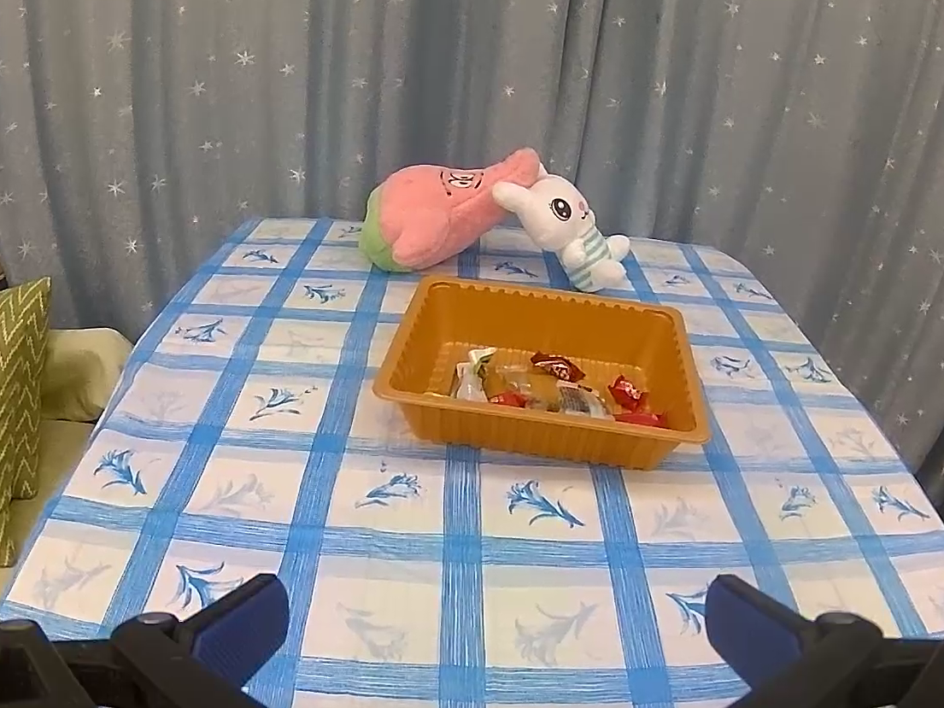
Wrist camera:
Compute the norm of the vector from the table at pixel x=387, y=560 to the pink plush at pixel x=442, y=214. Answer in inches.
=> 18.5 inches
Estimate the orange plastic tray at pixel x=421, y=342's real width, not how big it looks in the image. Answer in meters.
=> 0.276 meters
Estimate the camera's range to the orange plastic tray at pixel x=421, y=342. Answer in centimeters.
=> 60.0 centimeters
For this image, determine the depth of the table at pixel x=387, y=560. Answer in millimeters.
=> 445 millimeters
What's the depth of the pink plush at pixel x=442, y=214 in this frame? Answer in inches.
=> 29.6 inches
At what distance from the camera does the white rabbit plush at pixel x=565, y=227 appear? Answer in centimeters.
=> 75.0 centimeters
